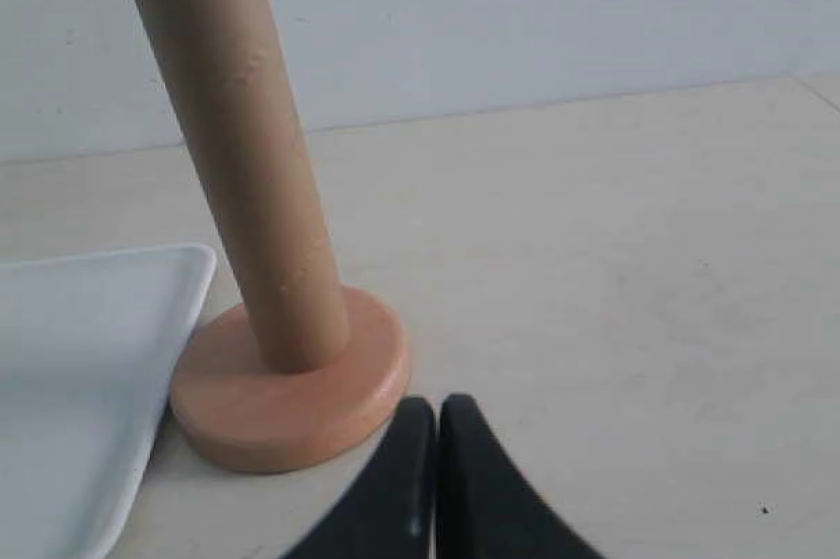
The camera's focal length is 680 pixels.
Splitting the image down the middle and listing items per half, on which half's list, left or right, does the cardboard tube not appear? right
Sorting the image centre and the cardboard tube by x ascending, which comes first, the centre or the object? the object
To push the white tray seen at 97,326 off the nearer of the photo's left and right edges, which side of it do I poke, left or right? right
